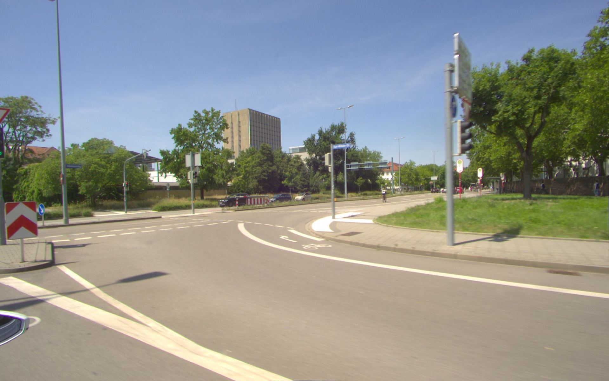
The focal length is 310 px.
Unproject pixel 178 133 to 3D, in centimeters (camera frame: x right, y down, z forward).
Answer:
(-1912, -909, 4713)

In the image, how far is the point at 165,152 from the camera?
47036 millimetres

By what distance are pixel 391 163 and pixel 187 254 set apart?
61.5 metres

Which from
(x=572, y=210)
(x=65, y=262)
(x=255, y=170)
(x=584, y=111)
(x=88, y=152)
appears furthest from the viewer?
(x=255, y=170)

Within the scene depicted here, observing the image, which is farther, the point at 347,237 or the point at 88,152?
the point at 88,152

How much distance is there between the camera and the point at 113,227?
14450 mm

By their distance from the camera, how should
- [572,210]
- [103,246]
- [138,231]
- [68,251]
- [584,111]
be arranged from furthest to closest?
[584,111] > [572,210] > [138,231] > [103,246] > [68,251]

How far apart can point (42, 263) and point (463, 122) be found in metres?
10.3

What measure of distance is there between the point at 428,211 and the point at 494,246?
303 inches

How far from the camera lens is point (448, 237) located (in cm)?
944

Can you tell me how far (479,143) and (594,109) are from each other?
1144 inches

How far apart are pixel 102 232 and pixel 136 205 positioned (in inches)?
1190

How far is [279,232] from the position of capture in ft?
38.8

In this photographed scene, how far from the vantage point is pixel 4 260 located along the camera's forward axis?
6.61 meters

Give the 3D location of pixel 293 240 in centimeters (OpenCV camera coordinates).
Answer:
(-39, 139, 1021)

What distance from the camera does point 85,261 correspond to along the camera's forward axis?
7.04 m

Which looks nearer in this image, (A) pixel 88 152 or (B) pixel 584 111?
(B) pixel 584 111

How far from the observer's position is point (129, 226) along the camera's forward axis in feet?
47.9

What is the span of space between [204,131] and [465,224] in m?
49.4

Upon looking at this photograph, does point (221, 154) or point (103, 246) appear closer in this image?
point (103, 246)

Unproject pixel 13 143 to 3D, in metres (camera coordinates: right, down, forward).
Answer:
(-46.74, -8.19, 50.01)

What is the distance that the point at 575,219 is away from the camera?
1105cm

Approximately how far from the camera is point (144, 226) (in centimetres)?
1416
